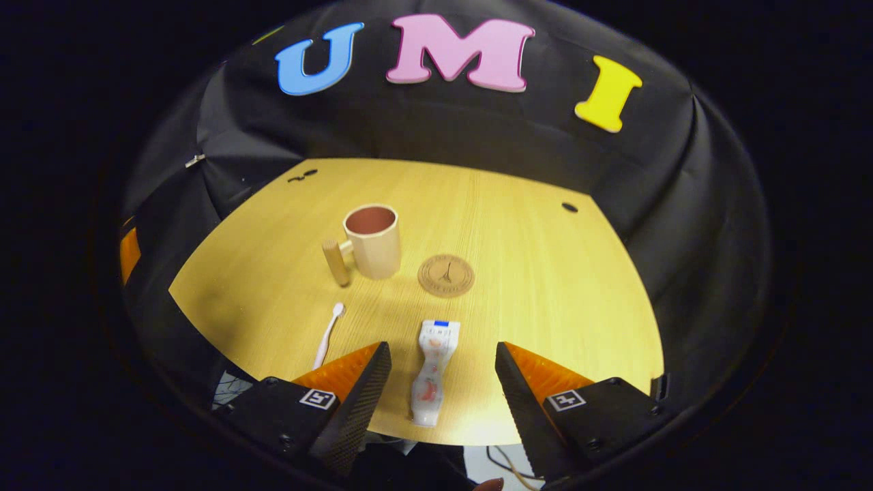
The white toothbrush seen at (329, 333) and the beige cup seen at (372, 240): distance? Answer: 154 millimetres.
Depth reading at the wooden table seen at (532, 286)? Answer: 329 millimetres.
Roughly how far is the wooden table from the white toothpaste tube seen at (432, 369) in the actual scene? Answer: 216 millimetres.
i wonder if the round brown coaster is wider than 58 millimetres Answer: Yep.
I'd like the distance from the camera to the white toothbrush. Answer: 247 millimetres.
